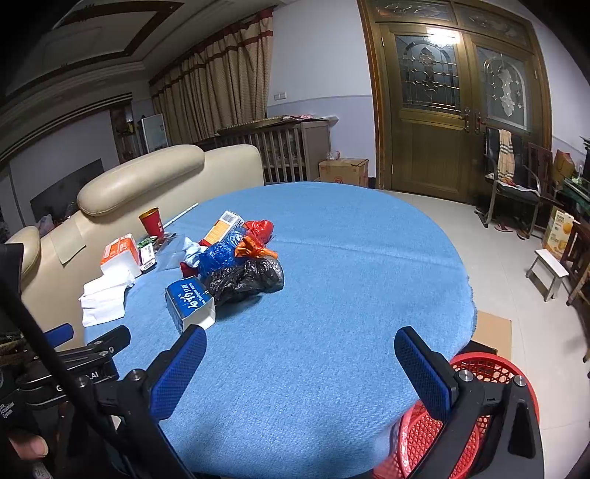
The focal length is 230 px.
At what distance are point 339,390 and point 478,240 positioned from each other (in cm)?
191.1

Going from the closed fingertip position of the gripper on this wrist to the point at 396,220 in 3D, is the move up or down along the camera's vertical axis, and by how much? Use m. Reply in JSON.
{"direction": "up", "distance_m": 0.130}

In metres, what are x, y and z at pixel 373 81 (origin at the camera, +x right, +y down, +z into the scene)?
(0.813, -1.922, 1.791)

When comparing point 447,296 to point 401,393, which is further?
point 447,296

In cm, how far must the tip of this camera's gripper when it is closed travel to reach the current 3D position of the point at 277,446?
14.2

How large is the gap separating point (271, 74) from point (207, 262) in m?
3.060

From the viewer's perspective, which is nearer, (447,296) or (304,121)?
(447,296)

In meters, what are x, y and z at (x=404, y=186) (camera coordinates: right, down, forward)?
(1.256, -0.864, 2.389)

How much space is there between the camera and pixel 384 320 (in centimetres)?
27.3

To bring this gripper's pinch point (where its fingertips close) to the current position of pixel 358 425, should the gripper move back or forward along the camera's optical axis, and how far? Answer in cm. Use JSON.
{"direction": "forward", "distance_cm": 3.8}

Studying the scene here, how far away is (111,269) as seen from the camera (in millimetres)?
374

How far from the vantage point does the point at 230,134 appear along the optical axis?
2239mm

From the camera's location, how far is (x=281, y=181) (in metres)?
2.345

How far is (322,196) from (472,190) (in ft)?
7.789

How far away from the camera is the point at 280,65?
208.9 cm

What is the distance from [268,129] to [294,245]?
204.5 cm

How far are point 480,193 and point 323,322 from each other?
2.743 m

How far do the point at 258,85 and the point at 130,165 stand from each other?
2672mm

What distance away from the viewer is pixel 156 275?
425 millimetres

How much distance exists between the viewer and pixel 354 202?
2.015 feet

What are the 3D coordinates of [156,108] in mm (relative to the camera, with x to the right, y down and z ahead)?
(-2930, -3117, 3212)

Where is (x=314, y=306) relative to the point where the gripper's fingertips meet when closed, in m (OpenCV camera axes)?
(0.021, 0.028, 0.182)

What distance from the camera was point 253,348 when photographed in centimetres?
26.1

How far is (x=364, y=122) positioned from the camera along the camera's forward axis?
2.142 metres

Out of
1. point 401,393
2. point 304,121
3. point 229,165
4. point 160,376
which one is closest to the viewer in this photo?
point 160,376

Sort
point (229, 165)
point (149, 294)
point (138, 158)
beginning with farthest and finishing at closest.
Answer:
point (229, 165) → point (138, 158) → point (149, 294)
